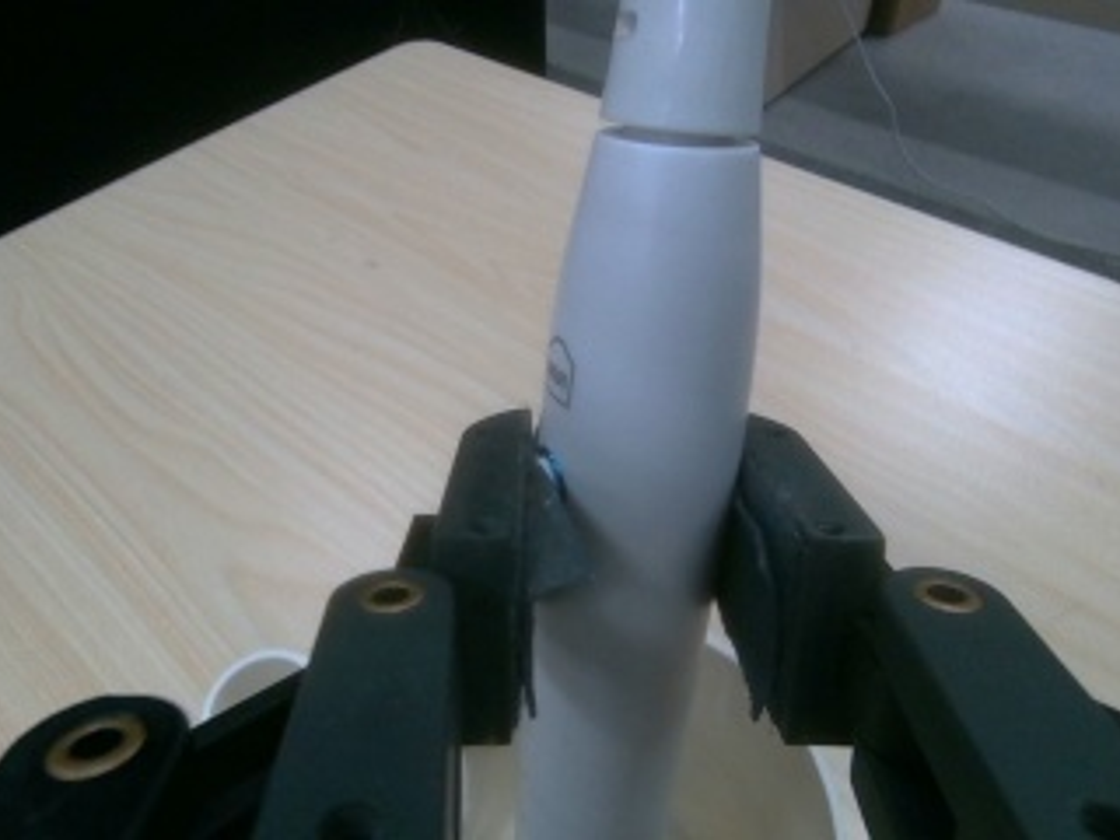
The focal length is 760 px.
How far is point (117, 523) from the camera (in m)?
0.292
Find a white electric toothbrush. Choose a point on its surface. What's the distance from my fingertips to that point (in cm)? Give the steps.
Where the fingertips would meet: at (611, 478), depth ≈ 11.2 cm
White electric toothbrush: at (659, 288), depth ≈ 8.2 cm
Ahead = object depth - fingertip depth = 8.2 - 11.2 = -3.0 cm
Right of the fingertips ≈ 0.3 cm
Down from the fingertips ≈ -2.3 cm
Distance = √(ahead² + right² + down²) = √((-3.0)² + 0.3² + (-2.3)²) = 3.8 cm
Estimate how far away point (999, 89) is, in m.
1.700
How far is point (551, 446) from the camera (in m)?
0.092
